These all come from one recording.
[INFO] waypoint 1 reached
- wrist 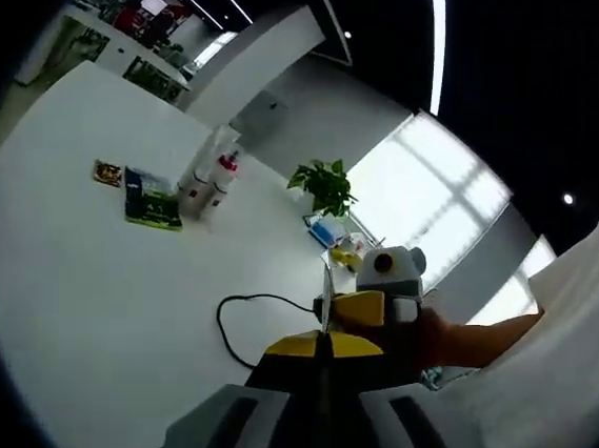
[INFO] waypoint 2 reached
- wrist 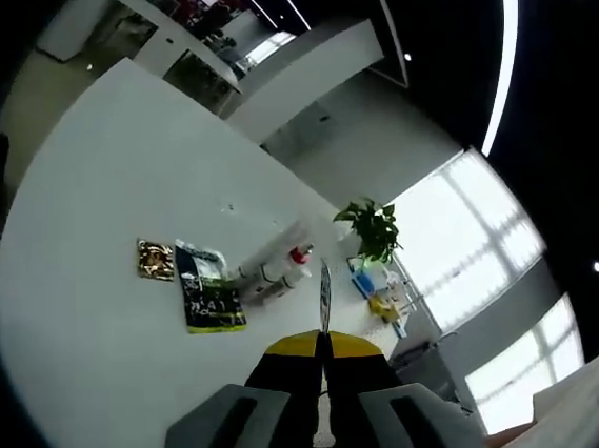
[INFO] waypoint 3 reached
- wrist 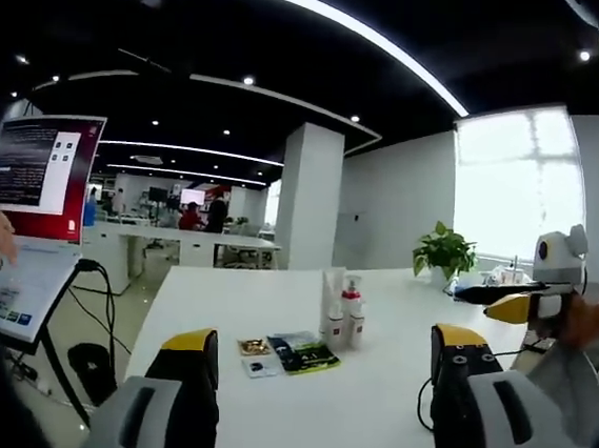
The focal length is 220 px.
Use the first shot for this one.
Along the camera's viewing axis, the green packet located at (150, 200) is 1 ft out.
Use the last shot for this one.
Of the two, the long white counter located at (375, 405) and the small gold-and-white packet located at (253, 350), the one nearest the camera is the long white counter.
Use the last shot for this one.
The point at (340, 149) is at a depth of 10 ft.
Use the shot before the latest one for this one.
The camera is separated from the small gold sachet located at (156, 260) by 1 ft.
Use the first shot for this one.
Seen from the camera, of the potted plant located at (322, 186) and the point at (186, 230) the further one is the potted plant located at (322, 186).
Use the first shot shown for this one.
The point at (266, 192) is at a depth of 3 ft.
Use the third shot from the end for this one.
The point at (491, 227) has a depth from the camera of 6 ft.
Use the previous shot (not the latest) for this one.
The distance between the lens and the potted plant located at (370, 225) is 4 ft.
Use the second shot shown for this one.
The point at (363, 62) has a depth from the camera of 7 ft.
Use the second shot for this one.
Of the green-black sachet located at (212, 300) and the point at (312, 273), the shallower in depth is the green-black sachet located at (212, 300).
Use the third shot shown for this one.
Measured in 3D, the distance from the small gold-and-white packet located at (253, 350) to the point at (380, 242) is 10 ft.
